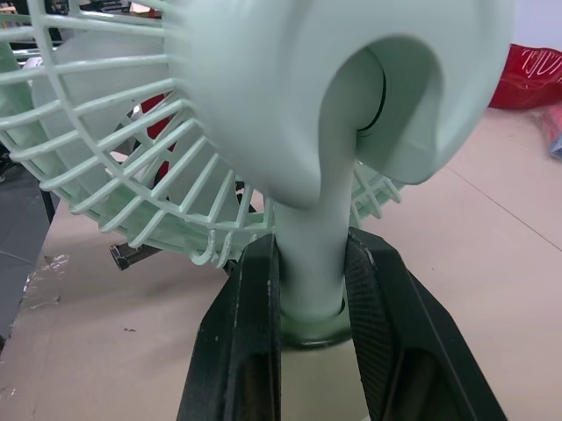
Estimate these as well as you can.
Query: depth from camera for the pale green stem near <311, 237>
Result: 80mm, roughly.
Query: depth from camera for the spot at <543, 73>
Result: 415mm, roughly.
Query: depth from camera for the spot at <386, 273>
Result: 69mm, roughly.
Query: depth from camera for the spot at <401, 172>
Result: 66mm, roughly.
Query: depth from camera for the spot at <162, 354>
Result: 198mm, roughly.
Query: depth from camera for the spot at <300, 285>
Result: 88mm, roughly.
